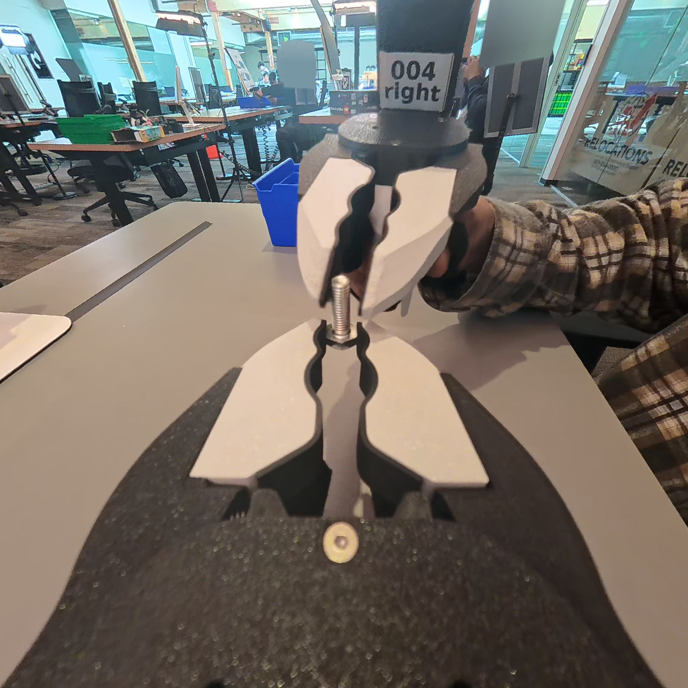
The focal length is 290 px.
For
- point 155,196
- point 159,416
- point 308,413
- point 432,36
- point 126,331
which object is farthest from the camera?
point 155,196

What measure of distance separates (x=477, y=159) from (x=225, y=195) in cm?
358.0

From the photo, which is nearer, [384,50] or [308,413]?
[308,413]

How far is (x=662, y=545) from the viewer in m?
0.173

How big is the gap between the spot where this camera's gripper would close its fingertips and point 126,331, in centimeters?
32.1

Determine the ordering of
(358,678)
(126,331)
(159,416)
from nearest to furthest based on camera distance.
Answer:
(358,678)
(159,416)
(126,331)

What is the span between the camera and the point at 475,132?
158.9cm

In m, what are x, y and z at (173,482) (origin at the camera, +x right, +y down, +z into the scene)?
(-0.036, 0.029, 0.061)

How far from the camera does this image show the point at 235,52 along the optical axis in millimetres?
3556

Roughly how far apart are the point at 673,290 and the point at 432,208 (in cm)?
31.7

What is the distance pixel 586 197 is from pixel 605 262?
3787 millimetres

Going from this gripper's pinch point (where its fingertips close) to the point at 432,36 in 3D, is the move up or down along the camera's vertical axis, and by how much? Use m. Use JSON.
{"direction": "up", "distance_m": 0.139}

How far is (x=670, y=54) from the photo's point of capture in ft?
6.963

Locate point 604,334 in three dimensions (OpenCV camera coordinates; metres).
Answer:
(0.351, -0.012, 0.389)

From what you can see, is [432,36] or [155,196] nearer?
[432,36]

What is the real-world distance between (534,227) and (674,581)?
25.0cm

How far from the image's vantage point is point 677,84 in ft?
6.798

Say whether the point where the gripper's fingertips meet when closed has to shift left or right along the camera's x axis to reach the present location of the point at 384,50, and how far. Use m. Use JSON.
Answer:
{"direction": "right", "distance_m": 0.022}

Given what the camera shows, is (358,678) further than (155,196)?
No

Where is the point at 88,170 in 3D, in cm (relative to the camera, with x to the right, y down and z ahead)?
(-212.3, -143.9, 239.7)

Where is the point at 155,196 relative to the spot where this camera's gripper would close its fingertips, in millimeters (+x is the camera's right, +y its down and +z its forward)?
(-2259, -1756, 3313)

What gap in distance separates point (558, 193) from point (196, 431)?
429.7cm

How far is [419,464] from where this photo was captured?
0.218ft

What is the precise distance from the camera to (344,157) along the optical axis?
0.499 ft

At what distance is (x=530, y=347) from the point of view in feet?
1.006

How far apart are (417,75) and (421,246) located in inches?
4.59

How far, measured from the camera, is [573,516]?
0.186 metres
